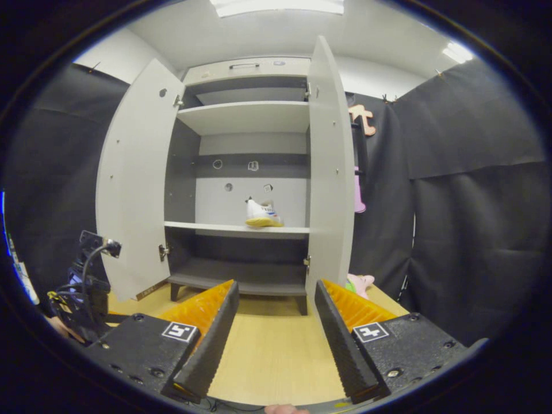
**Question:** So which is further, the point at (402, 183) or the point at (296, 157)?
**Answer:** point at (402, 183)

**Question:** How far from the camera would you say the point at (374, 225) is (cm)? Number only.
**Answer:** 99.2

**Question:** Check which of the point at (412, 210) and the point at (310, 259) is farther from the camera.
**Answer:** point at (412, 210)

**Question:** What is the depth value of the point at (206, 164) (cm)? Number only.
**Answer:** 77.6

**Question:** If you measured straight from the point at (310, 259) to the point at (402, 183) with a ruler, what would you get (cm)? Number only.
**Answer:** 94.7

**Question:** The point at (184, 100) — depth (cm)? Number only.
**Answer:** 53.1

